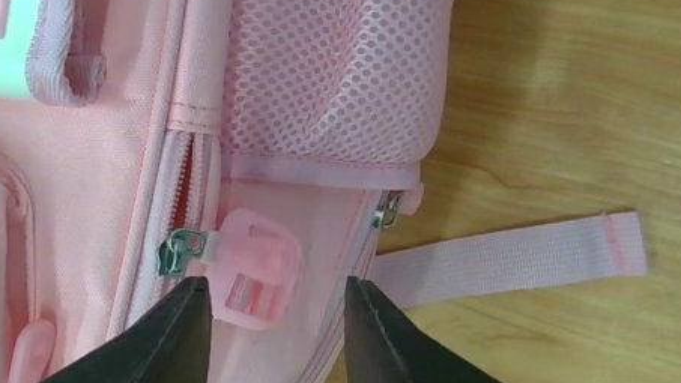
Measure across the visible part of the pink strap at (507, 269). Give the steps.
Physical size ≈ 2.6 cm
Opposite edges: (502, 231), (511, 291)
Size in pixels = sqrt((511 - 502)^2 + (291 - 231)^2) = 61 px
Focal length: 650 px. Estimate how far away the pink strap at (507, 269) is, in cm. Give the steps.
Depth = focal length * physical size / size in pixels = 650 * 2.6 / 61 = 27.7 cm
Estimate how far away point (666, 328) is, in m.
0.260
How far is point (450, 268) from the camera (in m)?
0.286
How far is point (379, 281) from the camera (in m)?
0.299
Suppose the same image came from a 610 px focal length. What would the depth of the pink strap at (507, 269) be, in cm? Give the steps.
Depth = focal length * physical size / size in pixels = 610 * 2.6 / 61 = 26.0 cm
